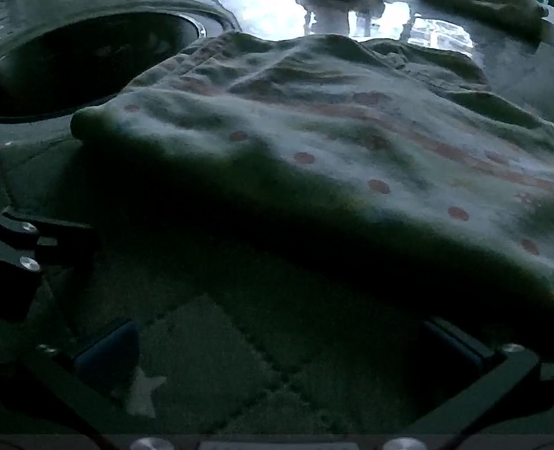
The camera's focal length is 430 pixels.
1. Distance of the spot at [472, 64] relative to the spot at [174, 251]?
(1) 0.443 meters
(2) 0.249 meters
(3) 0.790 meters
2
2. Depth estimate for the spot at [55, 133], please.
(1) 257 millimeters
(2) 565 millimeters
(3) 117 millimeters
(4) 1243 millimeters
1
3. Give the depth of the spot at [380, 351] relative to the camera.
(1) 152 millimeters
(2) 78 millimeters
1
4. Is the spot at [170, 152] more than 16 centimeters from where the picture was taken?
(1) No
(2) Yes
2
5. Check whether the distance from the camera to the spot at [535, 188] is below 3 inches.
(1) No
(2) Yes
1
